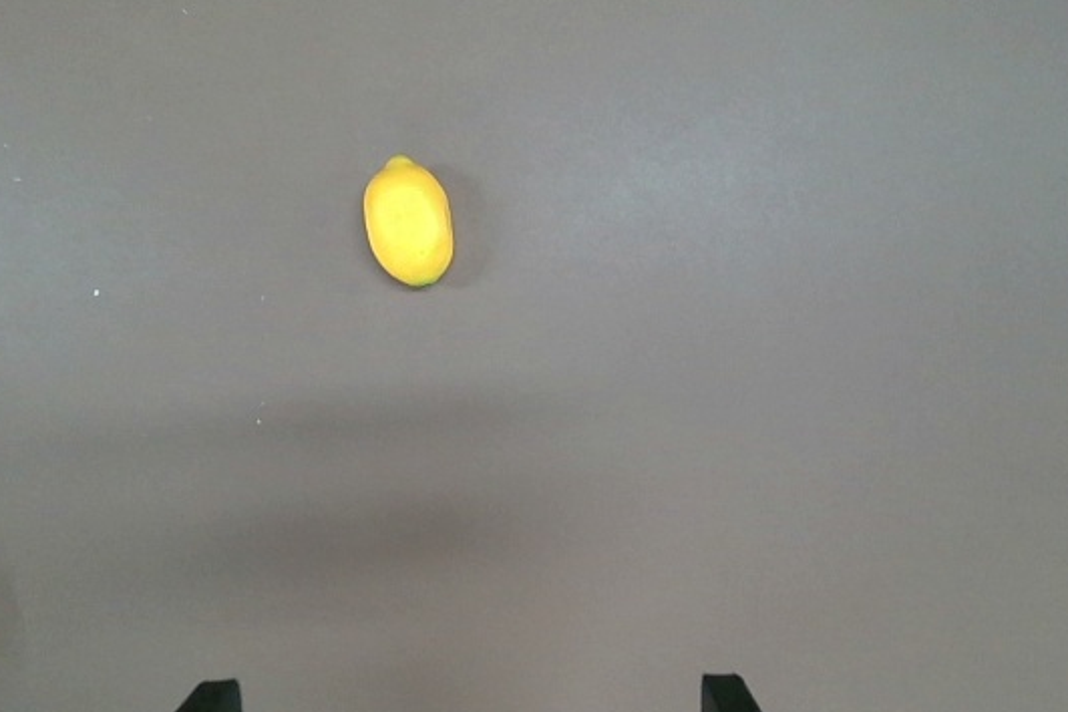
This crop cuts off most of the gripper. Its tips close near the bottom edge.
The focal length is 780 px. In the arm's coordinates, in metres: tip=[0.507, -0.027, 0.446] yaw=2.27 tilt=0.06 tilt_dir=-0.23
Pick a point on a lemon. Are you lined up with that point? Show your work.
Lemon: pixel (405, 202)
Where the gripper would land: (530, 397)
Gap right in the picture ≈ -0.081 m
Gap up in the picture ≈ 0.144 m
Picture right, in the arm's axes = (cos(yaw), sin(yaw)) = (cos(2.27), sin(2.27)) = (-0.644, 0.765)
Picture up, in the arm's axes = (-sin(yaw), cos(yaw)) = (-0.765, -0.644)
Move = gap right × picture right + gap up × picture up = -0.081 × (-0.644, 0.765) + 0.144 × (-0.765, -0.644) = (-0.058, -0.155) m
New position = tip + move = (0.507, -0.027) + (-0.058, -0.155) = (0.449, -0.182) m
Length of the move = √((-0.058)² + (-0.155)²) = 0.165 m
Lined up (within 0.02 m)? 0.165 ≥ 0.02, so no
